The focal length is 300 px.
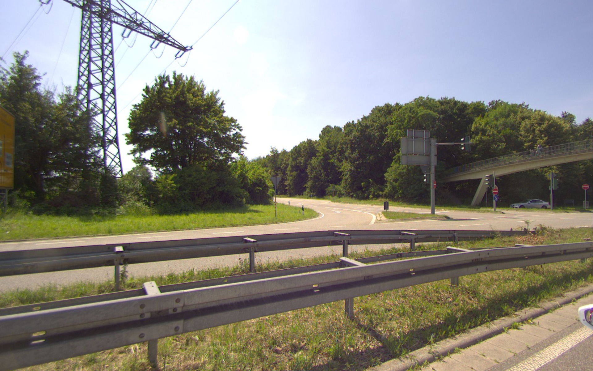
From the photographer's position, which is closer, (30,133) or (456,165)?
(30,133)

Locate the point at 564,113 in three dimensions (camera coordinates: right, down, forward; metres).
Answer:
(53.63, -14.30, 61.34)

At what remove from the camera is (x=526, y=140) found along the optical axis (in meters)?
50.4

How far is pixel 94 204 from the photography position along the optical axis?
19044 mm

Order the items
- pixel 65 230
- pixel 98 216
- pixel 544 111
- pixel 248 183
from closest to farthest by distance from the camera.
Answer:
pixel 65 230, pixel 98 216, pixel 248 183, pixel 544 111

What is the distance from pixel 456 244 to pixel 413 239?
111cm

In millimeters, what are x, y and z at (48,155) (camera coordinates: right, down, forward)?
(-16413, -2054, 19971)

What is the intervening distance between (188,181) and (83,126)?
296 inches

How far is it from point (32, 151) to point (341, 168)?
65990 mm

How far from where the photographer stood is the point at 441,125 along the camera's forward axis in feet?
182

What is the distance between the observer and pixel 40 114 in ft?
60.8

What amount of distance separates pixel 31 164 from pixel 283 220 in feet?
57.1

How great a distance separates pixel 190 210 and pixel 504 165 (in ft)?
138

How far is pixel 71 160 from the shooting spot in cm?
1926

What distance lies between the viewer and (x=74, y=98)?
69.7 feet

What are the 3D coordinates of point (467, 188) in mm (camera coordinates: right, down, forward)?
(30571, 93, 55095)

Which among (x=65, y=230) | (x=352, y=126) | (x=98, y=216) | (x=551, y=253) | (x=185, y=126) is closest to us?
(x=551, y=253)

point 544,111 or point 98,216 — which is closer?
point 98,216

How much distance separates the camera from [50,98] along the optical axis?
19.6 metres

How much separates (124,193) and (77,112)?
6.52m

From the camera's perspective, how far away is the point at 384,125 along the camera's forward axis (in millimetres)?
64490

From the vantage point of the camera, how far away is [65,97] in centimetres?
2021

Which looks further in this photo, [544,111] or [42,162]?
[544,111]
